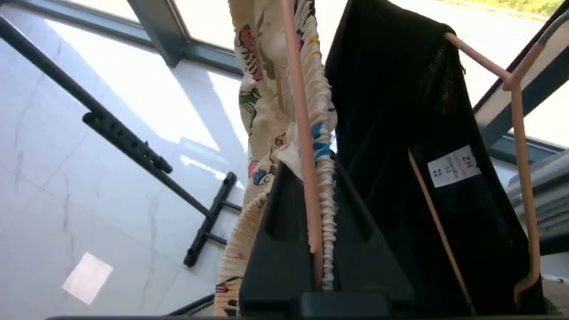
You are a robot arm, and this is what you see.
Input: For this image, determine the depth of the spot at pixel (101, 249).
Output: 103.7 centimetres
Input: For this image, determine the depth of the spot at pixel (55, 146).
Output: 118.6 centimetres
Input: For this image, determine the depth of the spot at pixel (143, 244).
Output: 102.8 centimetres
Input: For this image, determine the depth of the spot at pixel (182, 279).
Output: 97.8 centimetres
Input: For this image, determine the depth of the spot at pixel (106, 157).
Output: 114.7 centimetres
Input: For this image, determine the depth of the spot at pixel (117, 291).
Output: 98.4 centimetres
